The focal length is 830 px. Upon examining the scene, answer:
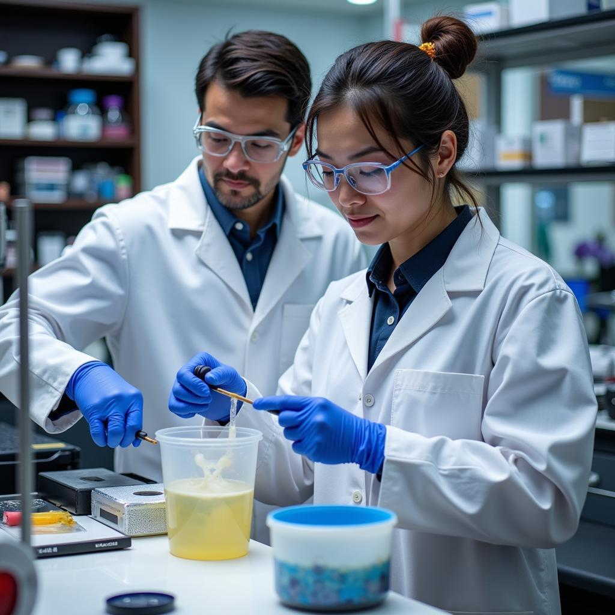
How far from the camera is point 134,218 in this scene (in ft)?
6.57

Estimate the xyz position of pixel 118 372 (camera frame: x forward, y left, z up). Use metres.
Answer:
(2.01, 0.46, -0.16)

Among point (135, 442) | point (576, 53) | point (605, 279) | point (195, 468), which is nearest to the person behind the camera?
point (195, 468)

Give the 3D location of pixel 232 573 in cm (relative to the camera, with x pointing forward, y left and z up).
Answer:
(115, 10, -37)

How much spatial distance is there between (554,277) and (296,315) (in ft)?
2.66

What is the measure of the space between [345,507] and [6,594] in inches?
16.5

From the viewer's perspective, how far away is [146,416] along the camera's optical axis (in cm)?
197

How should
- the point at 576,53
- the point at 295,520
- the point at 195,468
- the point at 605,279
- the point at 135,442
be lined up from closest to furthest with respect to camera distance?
the point at 295,520, the point at 195,468, the point at 135,442, the point at 576,53, the point at 605,279

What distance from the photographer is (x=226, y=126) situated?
1902 millimetres

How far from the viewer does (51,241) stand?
16.8 ft

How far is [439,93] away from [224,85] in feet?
2.09

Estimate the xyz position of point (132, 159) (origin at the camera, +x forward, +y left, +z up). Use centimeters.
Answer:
(535, 113, 95)

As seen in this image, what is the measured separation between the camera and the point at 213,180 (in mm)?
1971

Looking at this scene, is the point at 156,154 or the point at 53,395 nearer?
the point at 53,395

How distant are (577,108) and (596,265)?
4.40 metres

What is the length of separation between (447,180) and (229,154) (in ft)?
1.91

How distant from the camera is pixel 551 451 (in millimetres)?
1227

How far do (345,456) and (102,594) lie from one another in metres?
0.38

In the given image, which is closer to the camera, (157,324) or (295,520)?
(295,520)

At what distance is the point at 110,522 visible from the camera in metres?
1.35

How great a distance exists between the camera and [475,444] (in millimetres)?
1256

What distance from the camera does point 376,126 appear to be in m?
1.40

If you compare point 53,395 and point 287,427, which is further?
point 53,395
